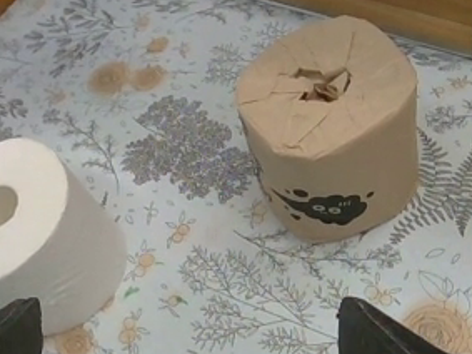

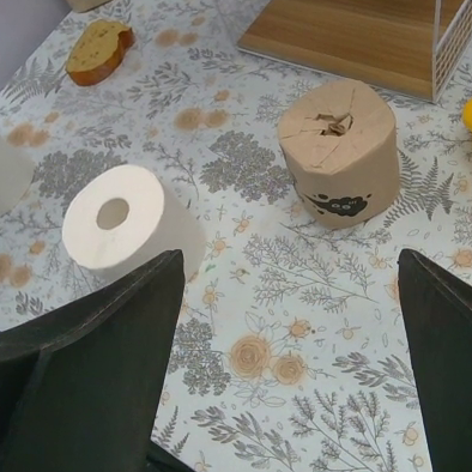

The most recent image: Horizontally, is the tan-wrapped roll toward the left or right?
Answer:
right
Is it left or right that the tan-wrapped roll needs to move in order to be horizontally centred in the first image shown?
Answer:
left
